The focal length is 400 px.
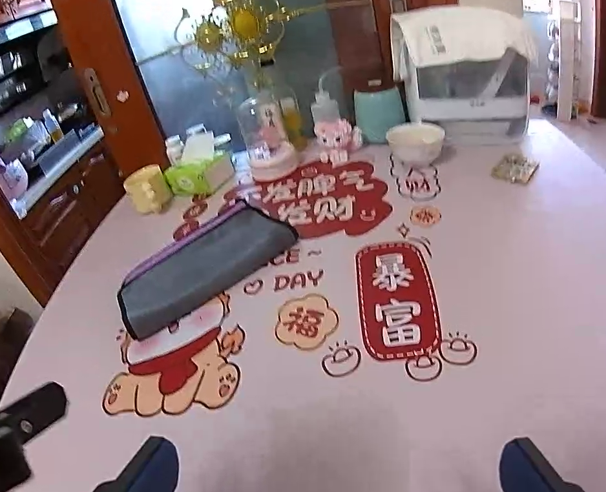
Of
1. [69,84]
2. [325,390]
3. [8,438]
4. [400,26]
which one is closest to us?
[8,438]

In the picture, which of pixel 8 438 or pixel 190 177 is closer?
pixel 8 438

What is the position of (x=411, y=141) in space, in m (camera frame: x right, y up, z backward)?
(0.207, 0.213, -0.747)

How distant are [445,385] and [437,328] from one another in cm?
7.9

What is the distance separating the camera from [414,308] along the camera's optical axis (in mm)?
471

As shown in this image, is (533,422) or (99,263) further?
(99,263)

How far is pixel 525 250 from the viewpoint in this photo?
0.509 meters

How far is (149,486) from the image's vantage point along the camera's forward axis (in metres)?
0.087

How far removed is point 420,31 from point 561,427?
2.296ft

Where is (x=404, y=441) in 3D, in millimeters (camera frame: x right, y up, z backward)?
(97, -187, -339)

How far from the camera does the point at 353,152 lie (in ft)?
2.837

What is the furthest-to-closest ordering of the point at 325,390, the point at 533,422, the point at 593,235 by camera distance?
the point at 593,235 → the point at 325,390 → the point at 533,422

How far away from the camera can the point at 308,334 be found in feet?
1.573

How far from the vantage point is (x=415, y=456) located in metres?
0.324

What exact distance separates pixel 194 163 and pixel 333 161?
0.310m

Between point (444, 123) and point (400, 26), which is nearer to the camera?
point (400, 26)

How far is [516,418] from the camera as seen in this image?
0.325 metres

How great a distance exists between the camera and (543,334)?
1.286 feet

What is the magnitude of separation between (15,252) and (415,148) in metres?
1.478

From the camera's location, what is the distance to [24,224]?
136.3 cm

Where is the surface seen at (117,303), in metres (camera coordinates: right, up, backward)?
(-0.328, -0.087, -0.640)

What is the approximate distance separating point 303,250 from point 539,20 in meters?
3.280

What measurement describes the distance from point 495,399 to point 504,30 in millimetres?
685
